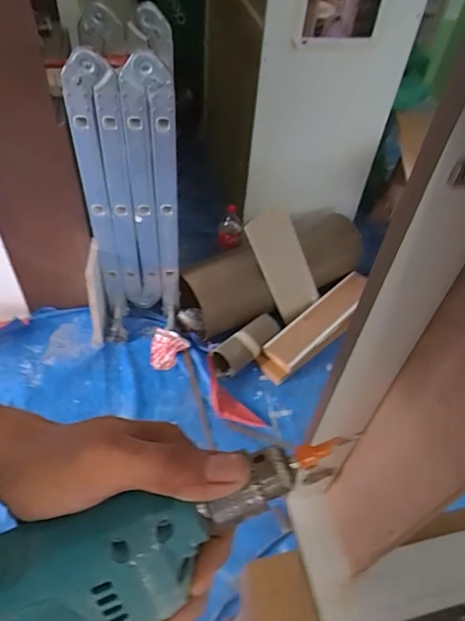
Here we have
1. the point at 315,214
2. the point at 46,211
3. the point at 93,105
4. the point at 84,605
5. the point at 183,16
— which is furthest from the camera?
the point at 183,16

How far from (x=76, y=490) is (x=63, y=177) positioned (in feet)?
4.329

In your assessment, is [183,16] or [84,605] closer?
[84,605]

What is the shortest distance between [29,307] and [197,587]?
1.724 m

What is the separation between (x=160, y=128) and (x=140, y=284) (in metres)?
0.605

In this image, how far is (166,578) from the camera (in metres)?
0.217

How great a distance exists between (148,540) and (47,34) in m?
1.823

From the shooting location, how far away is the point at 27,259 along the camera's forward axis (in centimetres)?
160.2

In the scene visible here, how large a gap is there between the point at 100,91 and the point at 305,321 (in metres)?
1.061

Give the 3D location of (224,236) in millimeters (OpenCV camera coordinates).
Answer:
(-35, -321, 2012)

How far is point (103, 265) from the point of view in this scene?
1.621 metres

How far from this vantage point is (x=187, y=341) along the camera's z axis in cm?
169.7

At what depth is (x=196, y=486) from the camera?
216mm

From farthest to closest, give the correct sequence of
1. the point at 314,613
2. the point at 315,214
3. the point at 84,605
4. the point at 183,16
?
1. the point at 183,16
2. the point at 315,214
3. the point at 314,613
4. the point at 84,605

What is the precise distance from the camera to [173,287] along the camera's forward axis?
5.719 ft

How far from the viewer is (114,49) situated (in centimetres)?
136.9

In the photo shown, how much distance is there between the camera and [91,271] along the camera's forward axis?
5.378 feet

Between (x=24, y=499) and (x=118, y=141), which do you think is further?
(x=118, y=141)

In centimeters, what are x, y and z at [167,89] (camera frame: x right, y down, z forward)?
(-16.7, -56.4, 118.0)

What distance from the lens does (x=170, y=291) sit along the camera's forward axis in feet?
5.722

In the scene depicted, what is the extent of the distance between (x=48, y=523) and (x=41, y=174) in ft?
4.373

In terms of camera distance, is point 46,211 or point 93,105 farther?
point 46,211

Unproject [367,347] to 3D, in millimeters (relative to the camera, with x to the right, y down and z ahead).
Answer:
(155, 42, 527)
